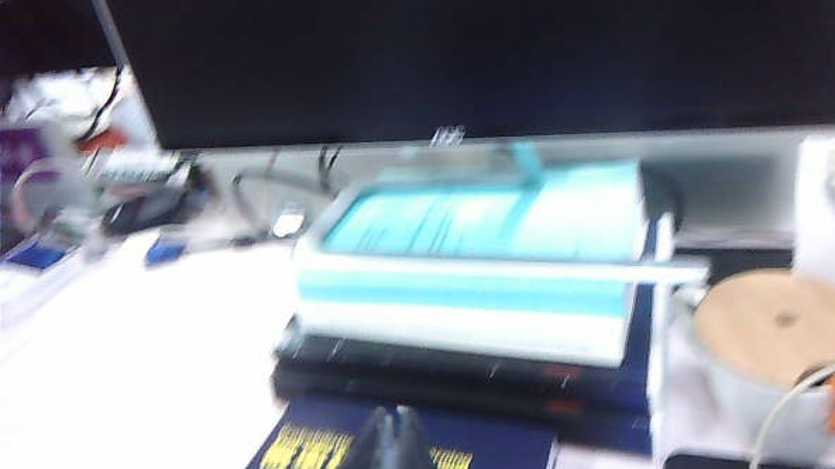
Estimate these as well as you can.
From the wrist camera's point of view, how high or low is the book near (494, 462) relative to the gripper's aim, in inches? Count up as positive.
-11.5
